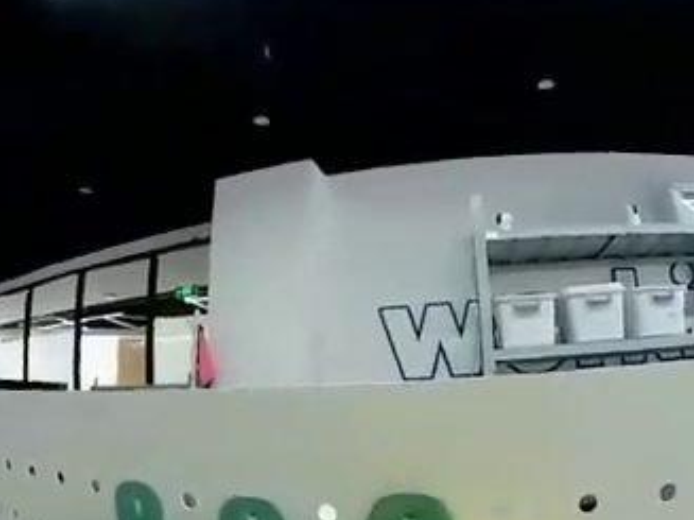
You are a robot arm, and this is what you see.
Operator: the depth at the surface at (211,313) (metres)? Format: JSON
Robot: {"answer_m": 2.779}
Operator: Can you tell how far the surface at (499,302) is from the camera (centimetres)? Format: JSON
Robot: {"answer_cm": 196.3}
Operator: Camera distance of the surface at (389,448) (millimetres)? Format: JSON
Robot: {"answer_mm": 118}
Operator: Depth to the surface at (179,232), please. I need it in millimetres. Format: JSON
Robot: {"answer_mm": 3735}
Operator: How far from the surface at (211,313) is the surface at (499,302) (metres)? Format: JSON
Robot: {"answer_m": 1.773}
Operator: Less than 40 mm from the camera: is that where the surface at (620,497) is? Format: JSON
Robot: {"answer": false}
